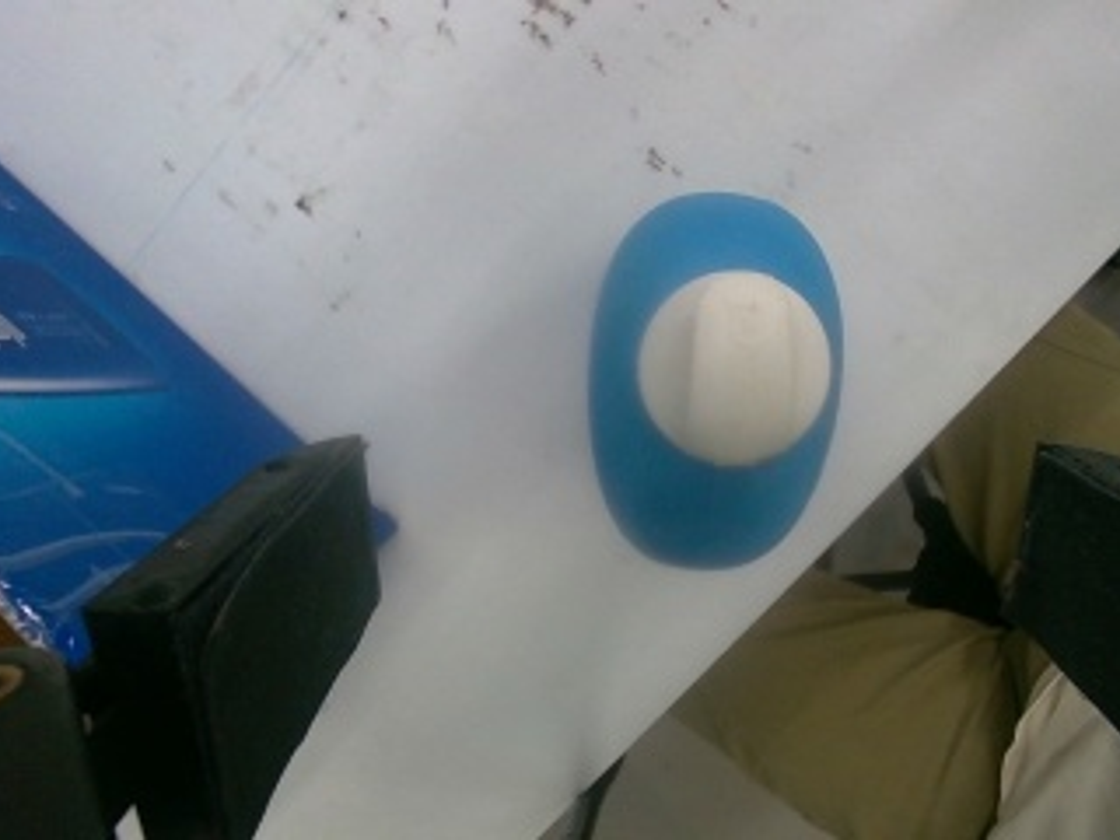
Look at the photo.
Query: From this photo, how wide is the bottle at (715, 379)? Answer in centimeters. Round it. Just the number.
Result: 5
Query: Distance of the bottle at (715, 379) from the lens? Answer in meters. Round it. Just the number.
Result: 0.12
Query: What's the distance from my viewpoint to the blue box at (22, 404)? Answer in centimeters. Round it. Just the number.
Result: 21
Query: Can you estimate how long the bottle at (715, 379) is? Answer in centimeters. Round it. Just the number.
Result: 8
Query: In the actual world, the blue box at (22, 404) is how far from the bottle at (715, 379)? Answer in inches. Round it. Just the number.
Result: 8
